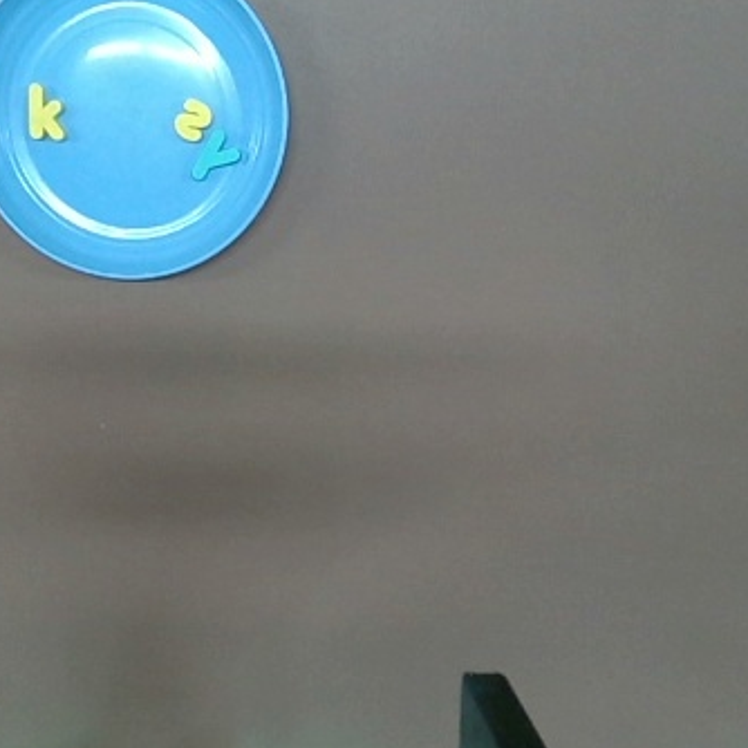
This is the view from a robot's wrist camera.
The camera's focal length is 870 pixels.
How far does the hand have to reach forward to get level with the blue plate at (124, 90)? roughly 393 millimetres
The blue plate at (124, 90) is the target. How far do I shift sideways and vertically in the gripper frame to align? 76 millimetres left / 198 millimetres up
